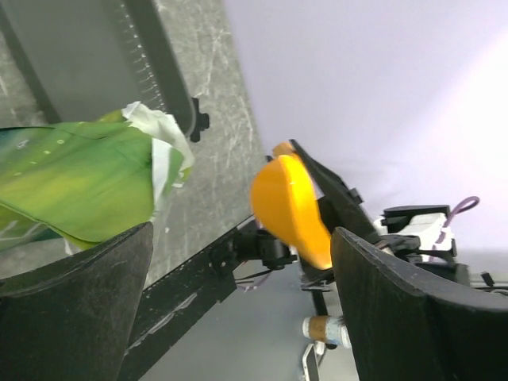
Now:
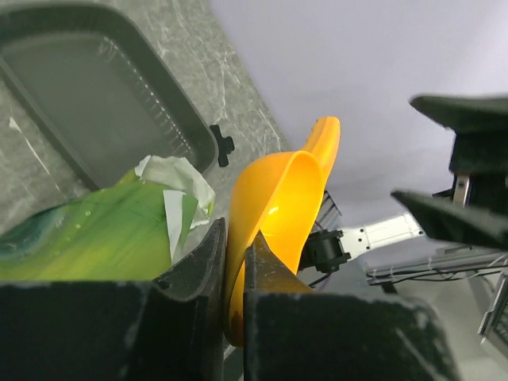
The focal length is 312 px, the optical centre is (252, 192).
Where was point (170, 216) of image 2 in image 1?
[157, 164]
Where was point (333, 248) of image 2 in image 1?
[282, 249]
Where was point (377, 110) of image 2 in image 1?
[349, 128]
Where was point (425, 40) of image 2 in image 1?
[407, 76]
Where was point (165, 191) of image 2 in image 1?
[154, 139]
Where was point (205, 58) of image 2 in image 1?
[200, 29]
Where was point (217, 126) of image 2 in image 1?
[197, 100]
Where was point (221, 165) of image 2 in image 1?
[192, 139]
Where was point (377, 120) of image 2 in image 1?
[347, 137]
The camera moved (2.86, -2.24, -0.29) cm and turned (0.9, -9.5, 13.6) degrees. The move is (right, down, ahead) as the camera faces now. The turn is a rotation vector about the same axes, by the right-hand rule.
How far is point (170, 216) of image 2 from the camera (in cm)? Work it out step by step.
Same point in image 1: (157, 164)
Lens distortion: small
Corrected for the turn = (157, 164) rotated by (-0.9, 9.5, -13.6) degrees = (208, 186)
Disparity in x = 208 - 170 = 38 px
Pixels from centre = 208 - 252 = -44 px
Depth = (focal length × move right - pixels from centre × move ahead) / disparity = (312 × 2.86 - (-44) × (-0.29)) / 38 = (892.32 - 12.76) / 38 = 879.56 / 38 = 23.1 cm
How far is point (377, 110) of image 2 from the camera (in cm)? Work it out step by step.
Same point in image 1: (349, 128)
Lens distortion: small
Corrected for the turn = (349, 128) rotated by (-0.9, 9.5, -13.6) degrees = (389, 101)
Disparity in x = 389 - 377 = 12 px
Pixels from centre = 389 - 252 = 137 px
Depth = (focal length × move right - pixels from centre × move ahead) / disparity = (312 × 2.86 - 137 × (-0.29)) / 12 = (892.32 - (-39.73)) / 12 = 932.05 / 12 = 77.7 cm
